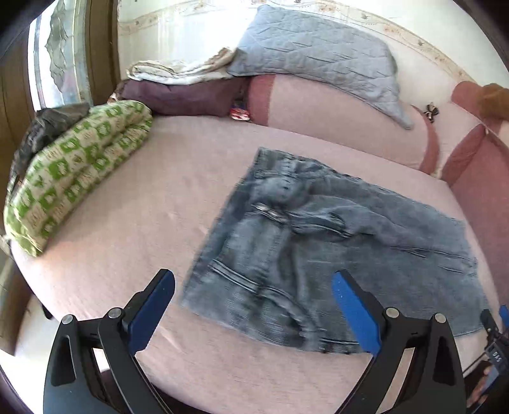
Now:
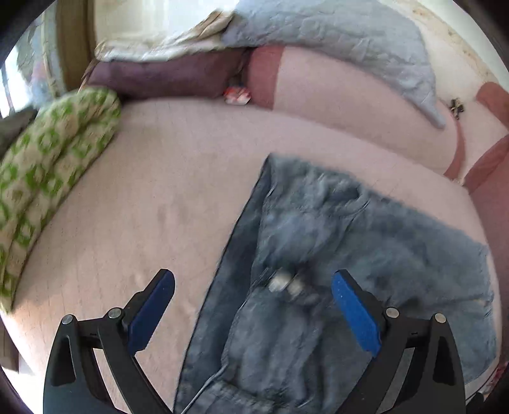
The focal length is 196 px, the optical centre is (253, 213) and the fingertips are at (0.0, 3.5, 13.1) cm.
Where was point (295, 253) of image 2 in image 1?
[273, 197]
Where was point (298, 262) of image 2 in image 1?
[275, 202]
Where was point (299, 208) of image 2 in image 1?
[278, 174]
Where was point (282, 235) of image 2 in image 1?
[265, 188]
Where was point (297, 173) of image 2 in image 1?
[278, 157]
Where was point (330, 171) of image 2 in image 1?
[302, 157]
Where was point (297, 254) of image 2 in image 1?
[275, 197]
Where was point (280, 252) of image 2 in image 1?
[263, 196]
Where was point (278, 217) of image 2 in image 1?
[264, 180]
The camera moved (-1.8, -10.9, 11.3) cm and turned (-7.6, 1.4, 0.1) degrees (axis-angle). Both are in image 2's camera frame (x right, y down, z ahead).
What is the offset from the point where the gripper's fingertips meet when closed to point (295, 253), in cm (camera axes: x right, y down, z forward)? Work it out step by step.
Match in image 1: (273, 197)
Lens distortion: small
With the camera's turn undone = (273, 197) rotated by (7.6, -1.4, -0.1) degrees = (268, 170)
Parallax in y = 170 − 253 = -83 px
Pixels from centre = 170 − 213 = -43 px
Depth = (focal length × move down − pixels from centre × move ahead) / parallax = (196 × (-10.9) − (-43) × 11.3) / (-83) = (-2136.4 − (-485.9)) / (-83) = -1650.5 / (-83) = 19.9 cm
Right of the camera = (x − centre x) × depth / focal length = (295 − 253) × 19.9 / 196 = 4.3 cm
Down from the camera = (y − centre y) × depth / focal length = (253 − 213) × 19.9 / 196 = 4.1 cm
From the fingertips = (right, down, depth) − fingertips = (4.3, 4.1, 19.9) − (0.0, 3.5, 13.1) = (4.3, 0.6, 6.8) cm
Would the fingertips close on that exact spot? no
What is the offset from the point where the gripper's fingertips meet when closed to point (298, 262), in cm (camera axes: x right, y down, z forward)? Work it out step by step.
Match in image 1: (275, 202)
Lens distortion: small
With the camera's turn undone = (275, 202) rotated by (7.6, -1.4, -0.1) degrees = (270, 176)
Parallax in y = 176 − 262 = -86 px
Pixels from centre = 176 − 213 = -37 px
Depth = (focal length × move down − pixels from centre × move ahead) / parallax = (196 × (-10.9) − (-37) × 11.3) / (-86) = (-2136.4 − (-418.1)) / (-86) = -1718.3 / (-86) = 20.0 cm
Right of the camera ≈ 4.8 cm
Down from the camera ≈ 5.2 cm
From the fingertips = (right, down, depth) − fingertips = (4.8, 5.2, 20.0) − (0.0, 3.5, 13.1) = (4.8, 1.7, 6.9) cm
Would the fingertips close on that exact spot? no
